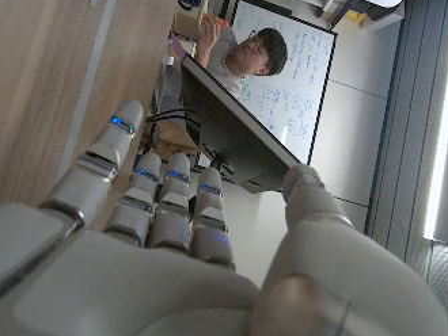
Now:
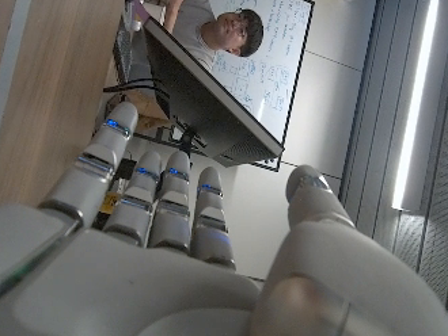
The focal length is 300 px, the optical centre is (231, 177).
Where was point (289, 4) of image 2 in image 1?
[312, 36]
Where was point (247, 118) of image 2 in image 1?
[277, 146]
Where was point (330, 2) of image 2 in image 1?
[353, 32]
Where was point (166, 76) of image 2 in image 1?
[197, 105]
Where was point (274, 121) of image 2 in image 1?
[298, 147]
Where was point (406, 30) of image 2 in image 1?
[432, 58]
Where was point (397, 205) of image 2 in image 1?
[428, 235]
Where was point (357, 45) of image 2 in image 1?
[381, 73]
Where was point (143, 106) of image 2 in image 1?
[171, 133]
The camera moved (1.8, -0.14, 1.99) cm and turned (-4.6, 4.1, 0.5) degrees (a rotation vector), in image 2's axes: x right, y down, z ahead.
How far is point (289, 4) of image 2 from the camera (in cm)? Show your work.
In image 1: (312, 36)
Lens distortion: small, but non-square pixels can throw off triangulation
Depth: about 214.9 cm
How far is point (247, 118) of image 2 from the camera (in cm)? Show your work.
In image 1: (277, 146)
Lens distortion: small
Corrected for the turn = (277, 146) rotated by (4.6, -4.1, -0.5) degrees = (255, 121)
Shift in x = 255 - 247 = 8 px, too small to triangulate
Depth: about 62.5 cm
